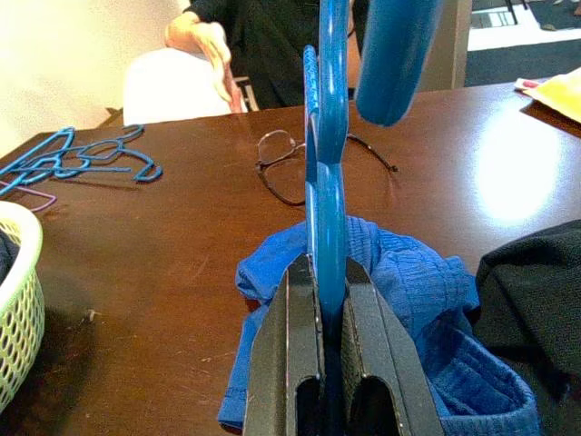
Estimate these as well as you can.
Question: Estimate how far from the lens pixel 404,422 is.
Answer: 5.9cm

Question: What's the distance to pixel 213,193 from the camera position?
Answer: 47.8cm

Question: the depth at pixel 275,212?
Answer: 41.6cm

Question: What's the distance to pixel 505,361 from the camera position?
Answer: 18.2cm

Question: How much distance separates the camera from pixel 299,273?
Answer: 9.4cm

Question: I'd like the distance from the camera to pixel 316,395.
Answer: 6.7cm

Question: What's the distance to pixel 226,297 from the camera position?
Answer: 33.3cm

